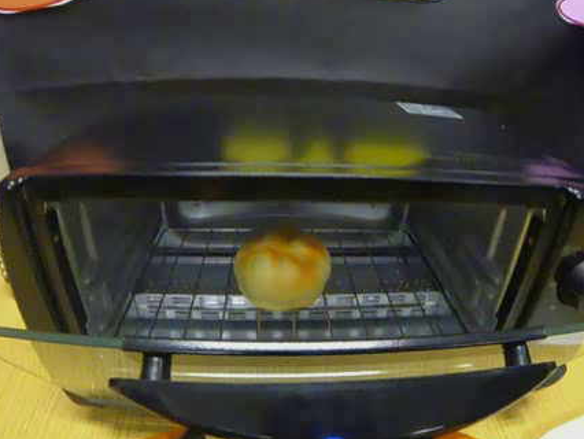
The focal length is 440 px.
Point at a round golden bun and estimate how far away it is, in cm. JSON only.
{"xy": [281, 268], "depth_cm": 26.4}
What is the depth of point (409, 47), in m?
0.55
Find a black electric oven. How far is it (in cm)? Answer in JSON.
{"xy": [296, 200], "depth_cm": 17.1}
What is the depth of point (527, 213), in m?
0.20
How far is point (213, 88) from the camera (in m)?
0.54
